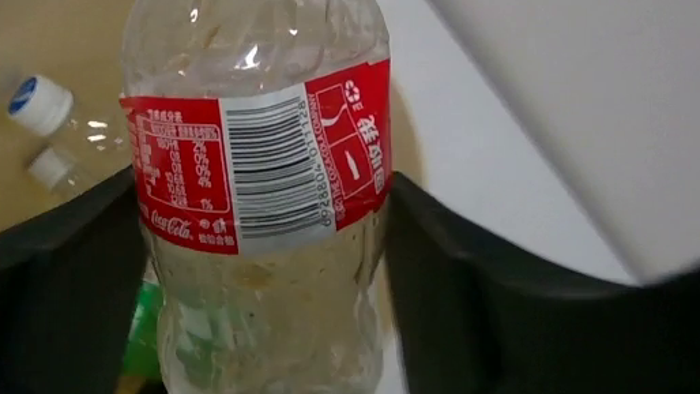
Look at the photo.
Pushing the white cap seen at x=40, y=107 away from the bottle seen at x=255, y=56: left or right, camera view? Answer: left
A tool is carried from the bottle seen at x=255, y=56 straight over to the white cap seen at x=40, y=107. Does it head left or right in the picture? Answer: left
